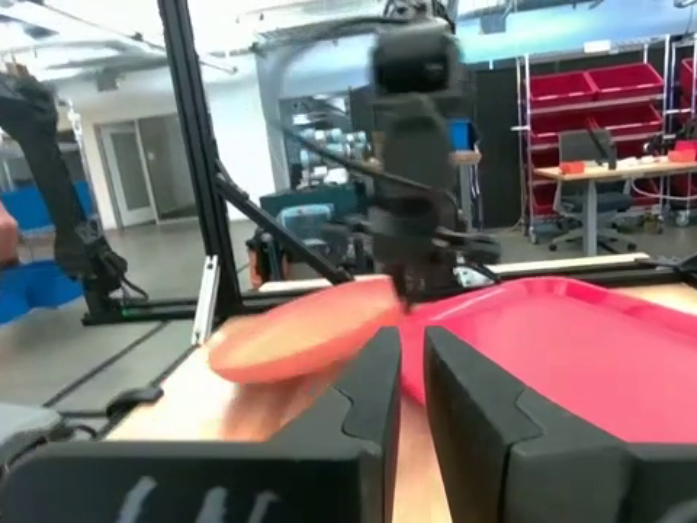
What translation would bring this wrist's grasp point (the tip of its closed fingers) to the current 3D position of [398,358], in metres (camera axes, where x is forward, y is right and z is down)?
(-0.022, -0.005, -0.001)

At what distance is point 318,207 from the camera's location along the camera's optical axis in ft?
7.93

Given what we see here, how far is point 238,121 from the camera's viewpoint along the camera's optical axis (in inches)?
193.02

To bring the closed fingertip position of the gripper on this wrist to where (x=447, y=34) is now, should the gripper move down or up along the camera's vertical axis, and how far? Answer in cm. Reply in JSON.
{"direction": "up", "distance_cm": 21.0}

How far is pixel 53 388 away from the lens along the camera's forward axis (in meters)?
2.28

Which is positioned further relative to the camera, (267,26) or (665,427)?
(267,26)

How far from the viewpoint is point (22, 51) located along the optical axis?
165.76 inches

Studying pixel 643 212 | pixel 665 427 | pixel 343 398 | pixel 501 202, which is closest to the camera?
pixel 343 398

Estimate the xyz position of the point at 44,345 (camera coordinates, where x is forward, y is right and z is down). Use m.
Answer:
(2.893, -1.855, 0.511)

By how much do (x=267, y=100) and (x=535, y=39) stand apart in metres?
2.71

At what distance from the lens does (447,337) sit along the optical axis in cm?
9.7

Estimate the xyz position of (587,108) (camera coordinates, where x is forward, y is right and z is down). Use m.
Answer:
(3.670, 1.916, -1.227)

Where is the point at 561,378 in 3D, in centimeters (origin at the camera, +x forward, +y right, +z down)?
(46.1, 21.4, 11.8)

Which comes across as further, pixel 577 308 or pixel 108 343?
pixel 108 343

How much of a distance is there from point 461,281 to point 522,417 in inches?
27.95

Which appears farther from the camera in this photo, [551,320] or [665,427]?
[551,320]

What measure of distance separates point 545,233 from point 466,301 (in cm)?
360.2

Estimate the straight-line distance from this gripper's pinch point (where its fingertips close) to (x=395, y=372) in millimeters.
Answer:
29

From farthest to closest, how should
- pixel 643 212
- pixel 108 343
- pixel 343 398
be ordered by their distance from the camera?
pixel 643 212 → pixel 108 343 → pixel 343 398

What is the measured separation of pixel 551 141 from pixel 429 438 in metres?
3.86

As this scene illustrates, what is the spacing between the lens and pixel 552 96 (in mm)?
3713

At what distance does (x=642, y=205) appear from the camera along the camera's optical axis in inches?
136.96

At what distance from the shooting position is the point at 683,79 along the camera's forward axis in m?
3.61

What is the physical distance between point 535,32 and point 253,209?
4.61 meters

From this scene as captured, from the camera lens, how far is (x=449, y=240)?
43.0cm

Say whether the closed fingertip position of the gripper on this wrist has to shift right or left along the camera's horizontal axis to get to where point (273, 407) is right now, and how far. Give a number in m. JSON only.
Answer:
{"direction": "left", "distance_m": 0.091}

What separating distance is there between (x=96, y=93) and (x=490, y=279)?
198.71 inches
